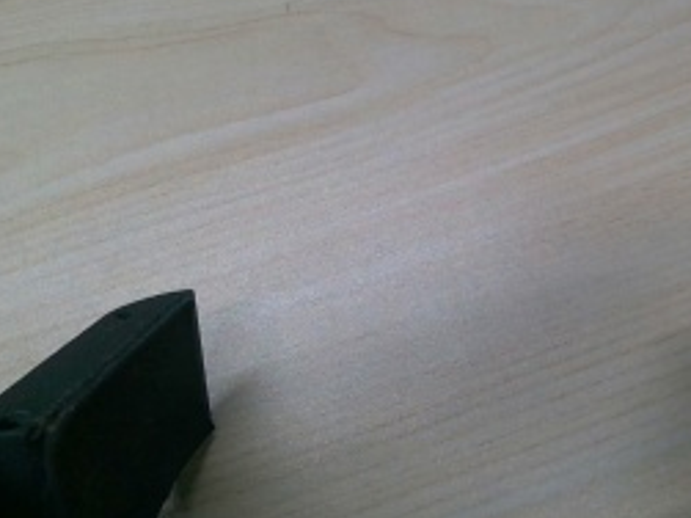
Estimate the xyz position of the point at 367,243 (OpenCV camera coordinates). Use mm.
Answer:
(5, -3, 116)

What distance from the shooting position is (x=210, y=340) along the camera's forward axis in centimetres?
11.2

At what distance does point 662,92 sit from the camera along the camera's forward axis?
0.13 meters

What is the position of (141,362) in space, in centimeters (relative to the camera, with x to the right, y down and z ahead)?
(-2.3, 1.2, 7.3)

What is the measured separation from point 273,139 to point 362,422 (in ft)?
0.21

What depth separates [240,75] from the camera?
0.14 meters

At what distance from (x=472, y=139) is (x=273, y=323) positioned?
0.06 m

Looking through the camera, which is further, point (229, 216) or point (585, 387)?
point (229, 216)

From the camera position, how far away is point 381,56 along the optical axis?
140 mm

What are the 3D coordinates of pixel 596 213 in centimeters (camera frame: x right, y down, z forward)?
(5.0, -0.9, 11.4)

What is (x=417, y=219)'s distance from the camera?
0.386 feet

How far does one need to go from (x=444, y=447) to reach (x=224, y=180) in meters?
0.07

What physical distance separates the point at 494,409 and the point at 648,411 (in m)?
0.03

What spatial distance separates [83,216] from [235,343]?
43mm

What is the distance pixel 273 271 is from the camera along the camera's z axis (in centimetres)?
11.6

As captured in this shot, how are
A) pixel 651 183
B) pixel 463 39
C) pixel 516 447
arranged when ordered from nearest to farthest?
pixel 516 447, pixel 651 183, pixel 463 39

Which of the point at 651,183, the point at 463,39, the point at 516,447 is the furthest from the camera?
the point at 463,39

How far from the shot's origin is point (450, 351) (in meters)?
0.10

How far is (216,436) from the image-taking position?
0.10 metres

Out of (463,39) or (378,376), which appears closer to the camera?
(378,376)

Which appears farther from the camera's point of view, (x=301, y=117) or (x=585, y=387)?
(x=301, y=117)

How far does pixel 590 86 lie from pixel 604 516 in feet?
0.30

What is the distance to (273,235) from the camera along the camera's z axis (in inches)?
4.71
